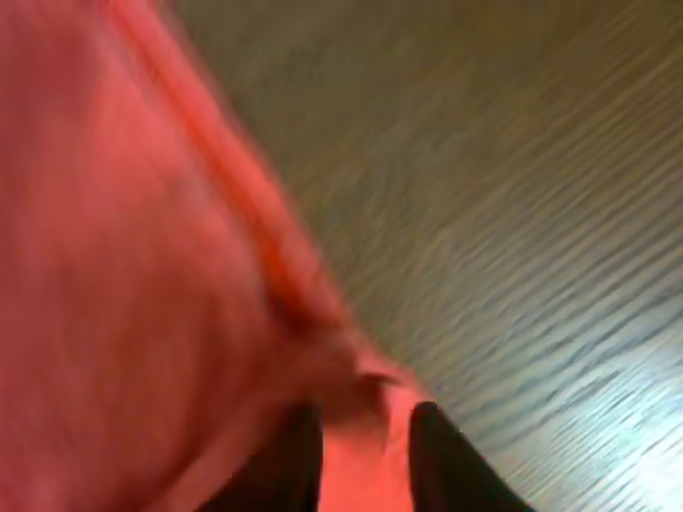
Across and up/down, how far is the red cloth seen at [84, 256] from where the TCP is pointing, in inches? Digits only. Count right and down as positive.
Answer:
-3.2, -0.6
If the end effector travels 3 inches straight along where it's pointed, does it stop short of the red cloth seen at [84, 256]?
Answer:
no
